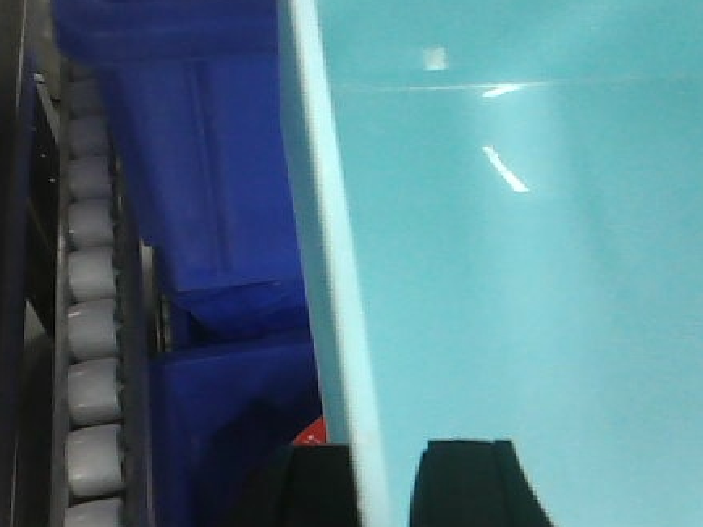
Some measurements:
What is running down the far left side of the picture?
It is a row of pale grey rollers set in a dark frame, like a roller conveyor.
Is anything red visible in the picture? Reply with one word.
Yes
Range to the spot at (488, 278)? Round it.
Roughly 22 cm
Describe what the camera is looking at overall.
The view is dominated by a light turquoise plastic surface with a raised edge, with dark blue plastic bins beside it. A column of pale rollers runs along the left side, and two black gripper fingers reach in from the bottom. A small bit of something red shows near the fingers.
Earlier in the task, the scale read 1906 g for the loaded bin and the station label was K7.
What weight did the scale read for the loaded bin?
1906 g
